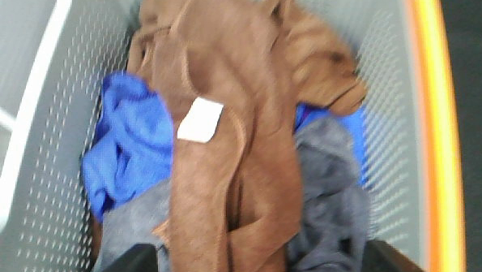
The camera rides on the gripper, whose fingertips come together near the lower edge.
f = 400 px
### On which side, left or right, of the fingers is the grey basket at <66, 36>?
With respect to the fingers, the grey basket at <66, 36> is located on the left.

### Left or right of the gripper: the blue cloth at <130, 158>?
In the photo, the blue cloth at <130, 158> is found to the left of the gripper.

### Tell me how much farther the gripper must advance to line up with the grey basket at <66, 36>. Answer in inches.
Ignoring sideways offset, the grey basket at <66, 36> is ahead of the fingertips along the gripper's pointing direction by 8.7 inches.

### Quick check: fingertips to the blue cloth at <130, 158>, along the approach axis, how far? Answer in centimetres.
Looking down the gripper's axis, the fingertips are behind the blue cloth at <130, 158> by 22.4 centimetres.

